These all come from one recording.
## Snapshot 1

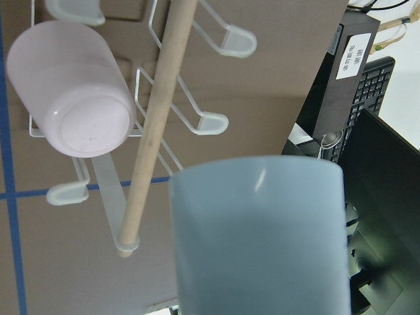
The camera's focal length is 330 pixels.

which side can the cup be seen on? Left
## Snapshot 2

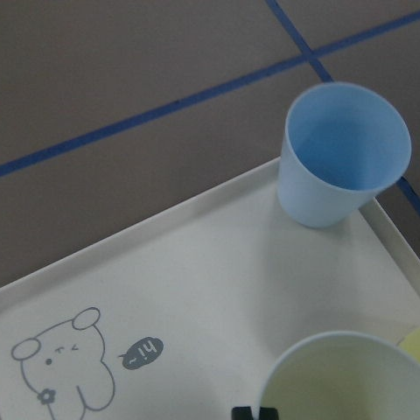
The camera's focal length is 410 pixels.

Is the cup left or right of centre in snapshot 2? Right
